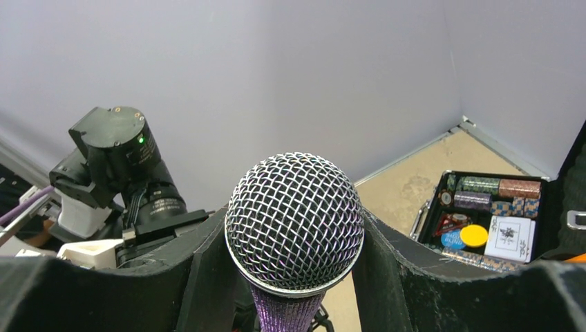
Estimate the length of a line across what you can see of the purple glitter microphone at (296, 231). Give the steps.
Actual size: about 4.9 cm
Opposite edges: (266, 159), (323, 295)
Size in the image = sqrt((323 - 266)^2 + (295 - 159)^2) = 147 px
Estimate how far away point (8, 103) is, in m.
0.643
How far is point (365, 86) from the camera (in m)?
0.780
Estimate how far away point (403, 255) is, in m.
0.080
